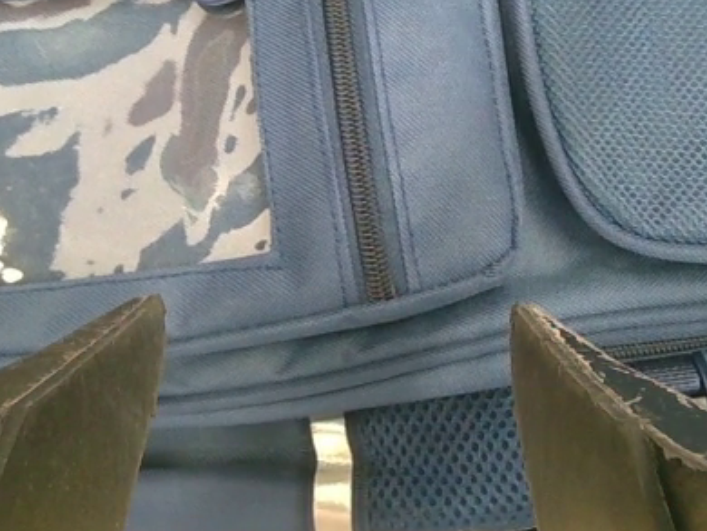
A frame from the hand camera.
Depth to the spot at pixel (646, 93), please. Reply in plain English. In camera coordinates, the spot at pixel (646, 93) has a depth of 17.1 cm.
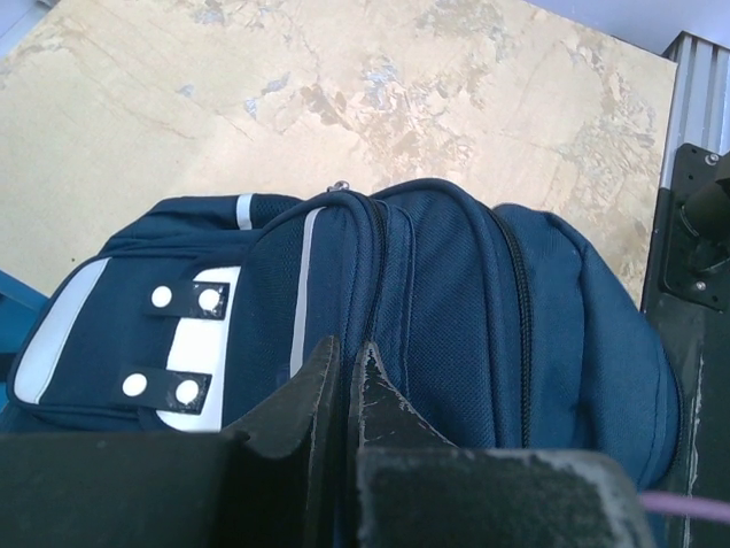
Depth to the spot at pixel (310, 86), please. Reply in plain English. In camera coordinates, the spot at pixel (310, 86) has a depth of 49.6 cm.
